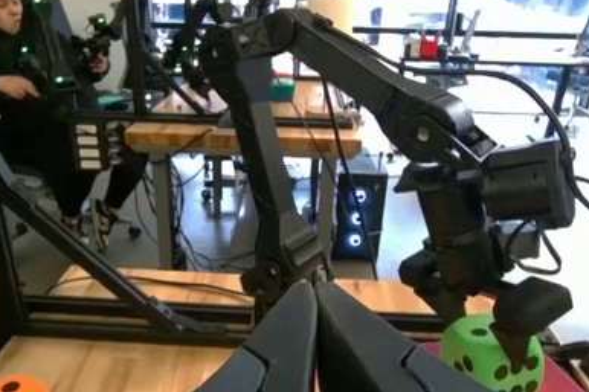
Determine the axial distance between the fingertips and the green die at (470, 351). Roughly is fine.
29 cm
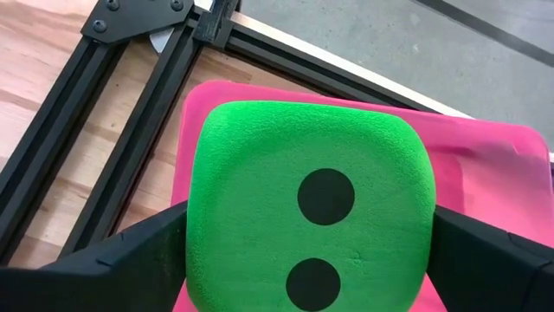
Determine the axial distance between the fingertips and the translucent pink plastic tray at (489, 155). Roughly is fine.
12 cm
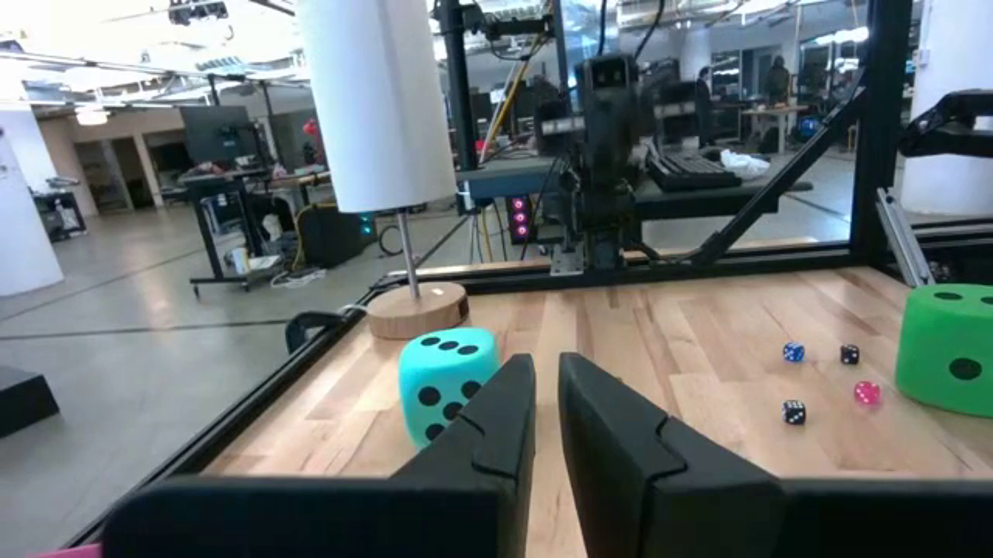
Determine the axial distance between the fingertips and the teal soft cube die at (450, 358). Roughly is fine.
25 cm
